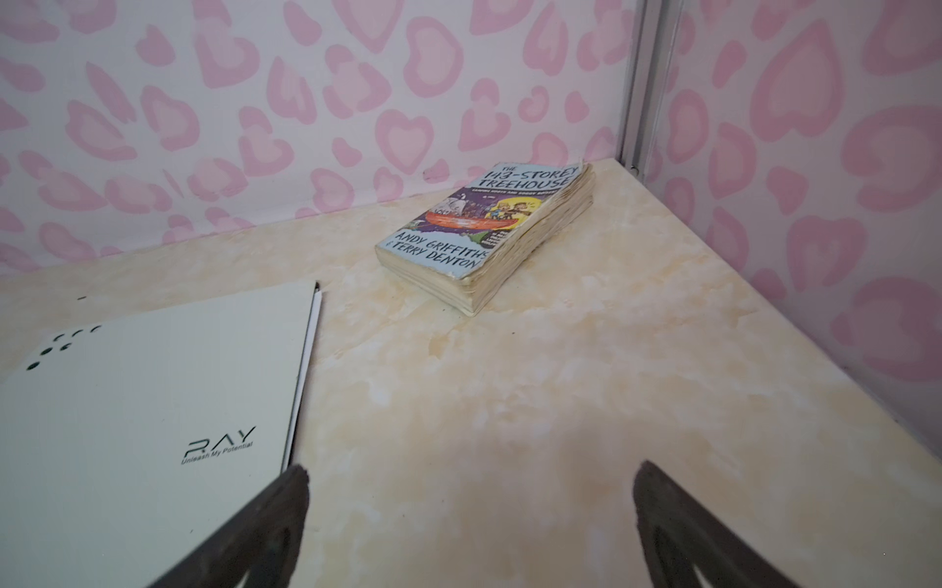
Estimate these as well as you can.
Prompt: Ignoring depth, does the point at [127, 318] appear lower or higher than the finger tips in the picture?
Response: higher

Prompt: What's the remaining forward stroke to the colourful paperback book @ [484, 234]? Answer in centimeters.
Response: 22.0 centimeters

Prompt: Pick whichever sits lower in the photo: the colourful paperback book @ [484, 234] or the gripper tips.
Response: the gripper tips

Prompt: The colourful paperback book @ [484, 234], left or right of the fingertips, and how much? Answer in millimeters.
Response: 19 millimeters right

